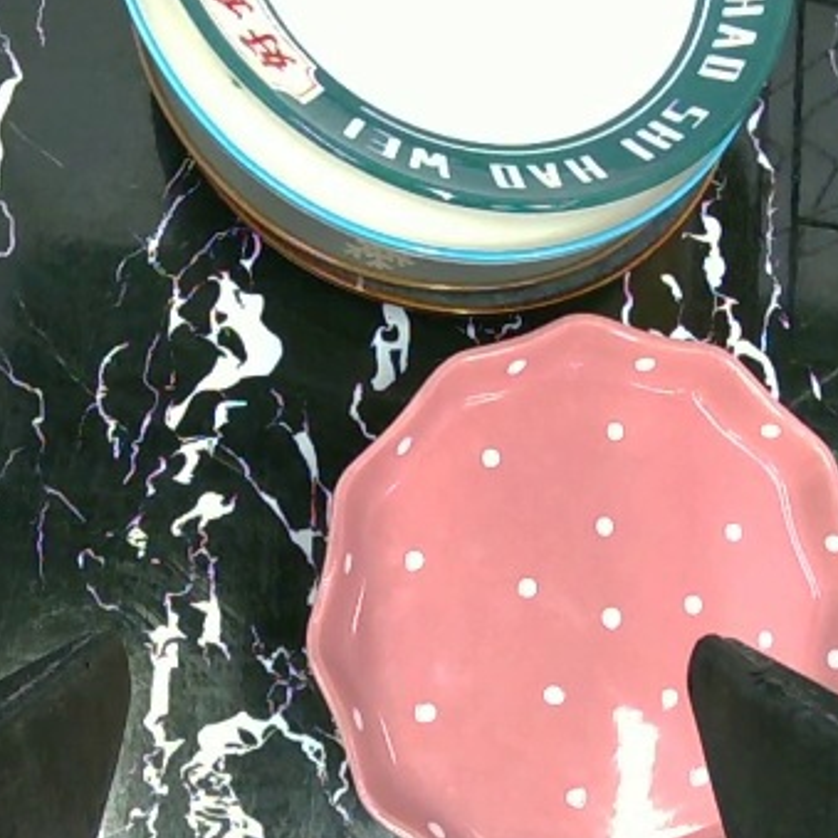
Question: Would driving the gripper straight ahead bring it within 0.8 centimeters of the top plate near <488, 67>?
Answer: No

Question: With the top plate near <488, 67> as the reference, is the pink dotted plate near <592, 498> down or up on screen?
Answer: Down

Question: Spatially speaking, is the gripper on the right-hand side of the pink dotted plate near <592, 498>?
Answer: No

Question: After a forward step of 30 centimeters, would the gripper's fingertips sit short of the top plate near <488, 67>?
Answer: No

